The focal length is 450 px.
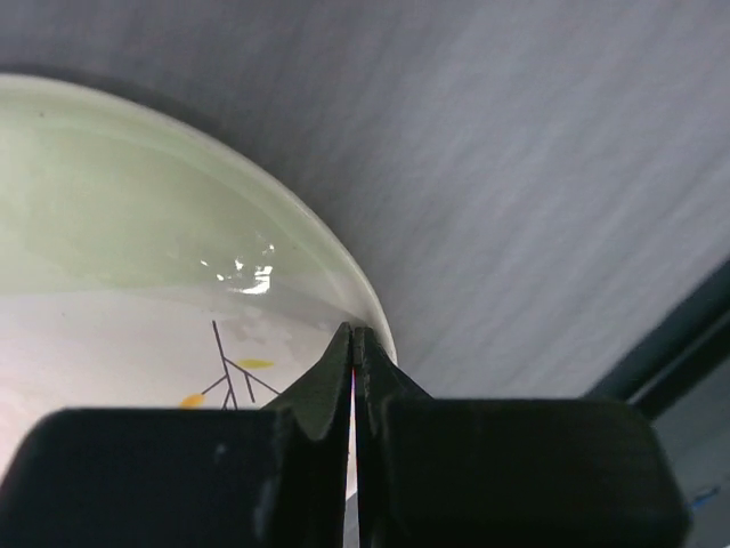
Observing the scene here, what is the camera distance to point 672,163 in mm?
133

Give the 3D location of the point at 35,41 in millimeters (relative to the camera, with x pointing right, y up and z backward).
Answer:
(-82, 58, -110)

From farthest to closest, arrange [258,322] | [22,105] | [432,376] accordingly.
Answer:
[432,376]
[258,322]
[22,105]

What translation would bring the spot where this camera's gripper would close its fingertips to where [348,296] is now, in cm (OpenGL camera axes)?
(-0.2, 1.2, 0.1)

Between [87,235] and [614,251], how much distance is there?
0.17 metres

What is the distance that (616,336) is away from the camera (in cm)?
16.8

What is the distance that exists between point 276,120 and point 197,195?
31 mm

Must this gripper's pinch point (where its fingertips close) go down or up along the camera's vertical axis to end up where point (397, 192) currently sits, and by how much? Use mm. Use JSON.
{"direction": "up", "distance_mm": 43}

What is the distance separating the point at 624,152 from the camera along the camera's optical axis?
13.1 centimetres

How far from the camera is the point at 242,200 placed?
0.13 m

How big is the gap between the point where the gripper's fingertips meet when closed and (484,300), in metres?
0.05

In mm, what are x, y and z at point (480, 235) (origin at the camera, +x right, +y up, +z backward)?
(37, 13, -143)

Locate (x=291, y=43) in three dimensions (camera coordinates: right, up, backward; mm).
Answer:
(-19, 59, -113)

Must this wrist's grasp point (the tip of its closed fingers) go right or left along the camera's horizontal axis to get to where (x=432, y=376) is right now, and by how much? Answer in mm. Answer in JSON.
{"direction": "right", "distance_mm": 29}

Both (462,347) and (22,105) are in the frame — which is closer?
(22,105)

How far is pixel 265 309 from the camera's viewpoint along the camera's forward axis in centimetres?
14.9

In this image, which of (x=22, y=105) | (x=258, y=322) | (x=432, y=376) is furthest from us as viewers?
(x=432, y=376)

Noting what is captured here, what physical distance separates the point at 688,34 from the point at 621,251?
2.52 inches

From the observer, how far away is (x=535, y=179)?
13.4cm

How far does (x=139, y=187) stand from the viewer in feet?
0.41

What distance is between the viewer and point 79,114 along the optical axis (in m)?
0.12

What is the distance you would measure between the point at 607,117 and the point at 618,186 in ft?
0.07

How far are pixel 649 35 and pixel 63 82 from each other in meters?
0.15

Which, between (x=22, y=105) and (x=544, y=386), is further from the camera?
(x=544, y=386)

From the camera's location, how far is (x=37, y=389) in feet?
0.53

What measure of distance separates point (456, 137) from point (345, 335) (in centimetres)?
6.5
